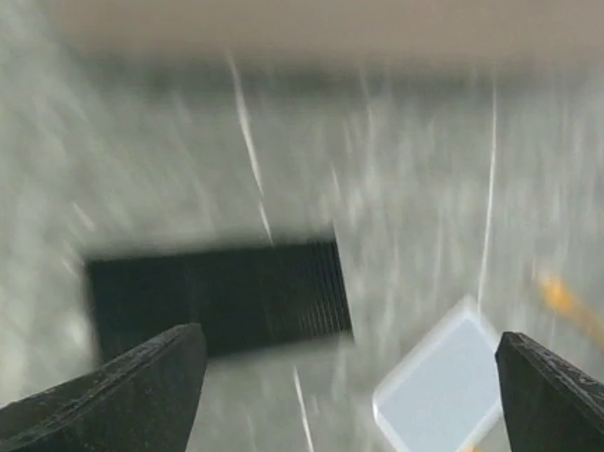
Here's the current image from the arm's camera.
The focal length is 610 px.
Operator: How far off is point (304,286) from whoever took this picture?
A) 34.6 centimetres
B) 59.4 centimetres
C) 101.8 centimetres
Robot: A)
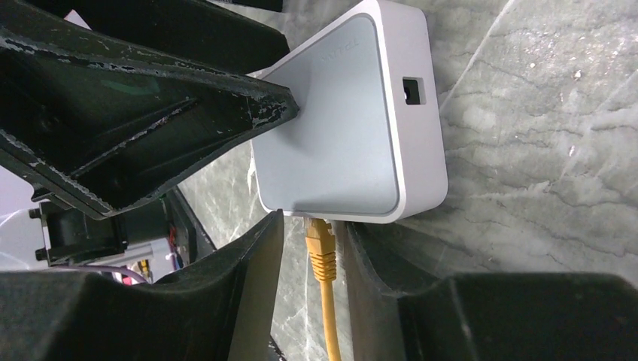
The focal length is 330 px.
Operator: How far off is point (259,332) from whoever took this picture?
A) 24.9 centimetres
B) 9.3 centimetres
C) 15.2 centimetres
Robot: B)
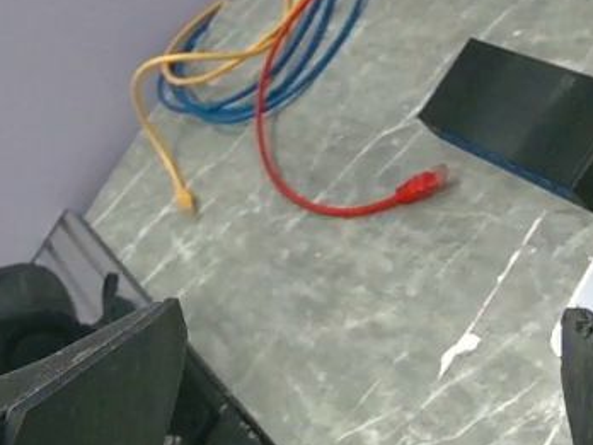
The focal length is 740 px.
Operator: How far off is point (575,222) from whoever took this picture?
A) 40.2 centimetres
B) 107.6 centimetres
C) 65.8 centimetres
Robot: A)
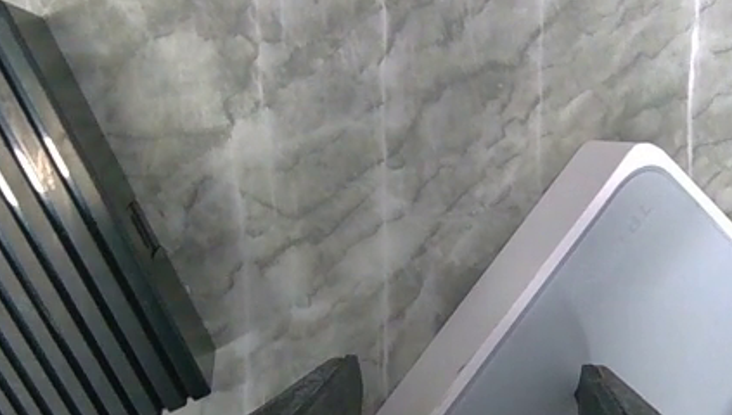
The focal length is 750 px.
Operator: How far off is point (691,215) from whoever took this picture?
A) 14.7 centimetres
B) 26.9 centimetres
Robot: A)
